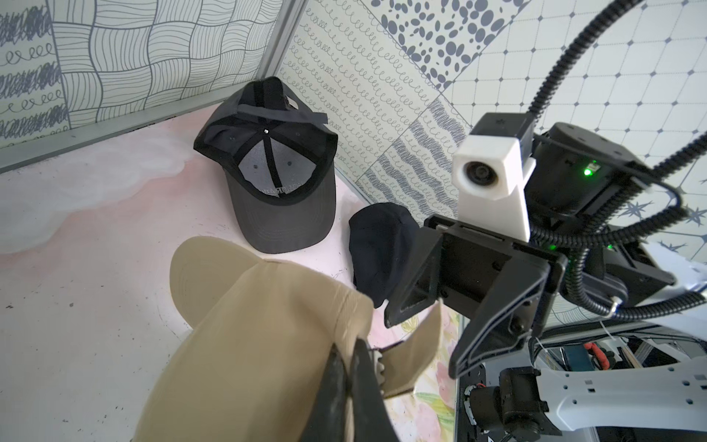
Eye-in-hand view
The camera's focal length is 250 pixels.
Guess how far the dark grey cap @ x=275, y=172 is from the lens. I'd say 0.486 m.
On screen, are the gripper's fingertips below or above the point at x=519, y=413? The gripper's fingertips appear above the point at x=519, y=413 in the picture.
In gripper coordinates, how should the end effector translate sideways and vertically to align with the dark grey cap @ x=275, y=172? You'd move 0.142 m left and 0.061 m down.
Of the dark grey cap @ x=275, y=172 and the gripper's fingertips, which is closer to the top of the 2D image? The dark grey cap @ x=275, y=172 is nearer the top of the 2D image than the gripper's fingertips.
